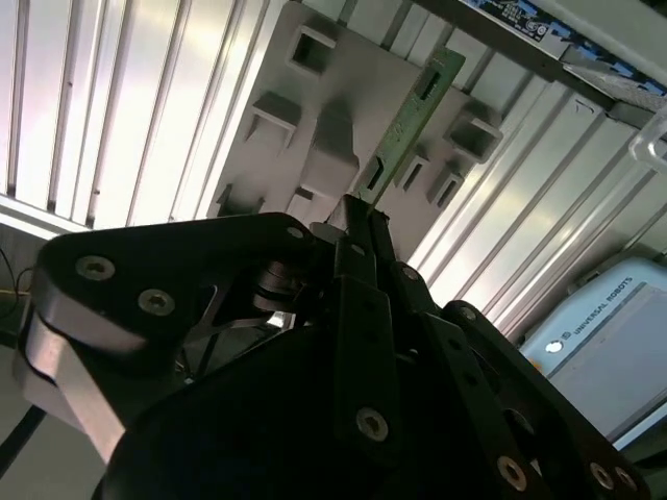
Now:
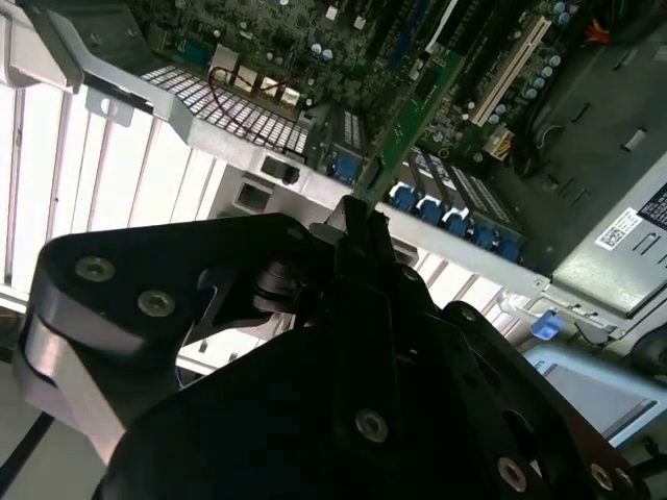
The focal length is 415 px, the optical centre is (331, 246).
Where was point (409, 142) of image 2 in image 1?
moved
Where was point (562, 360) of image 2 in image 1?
[652, 277]
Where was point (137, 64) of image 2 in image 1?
out of view
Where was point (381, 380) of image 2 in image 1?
on the gripper
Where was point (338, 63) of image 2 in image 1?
out of view
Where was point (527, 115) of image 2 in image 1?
out of view
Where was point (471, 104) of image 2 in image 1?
out of view
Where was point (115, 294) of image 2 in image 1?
on the gripper
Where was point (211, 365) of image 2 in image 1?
hidden
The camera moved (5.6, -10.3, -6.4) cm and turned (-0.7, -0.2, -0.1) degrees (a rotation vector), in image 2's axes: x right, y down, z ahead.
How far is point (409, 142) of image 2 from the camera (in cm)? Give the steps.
Match in image 1: it moved, so can't triangulate
Estimated depth ≈ 15.5 cm
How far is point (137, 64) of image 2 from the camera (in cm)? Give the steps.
Match in image 1: out of view, so can't triangulate
Estimated depth ≈ 26.2 cm
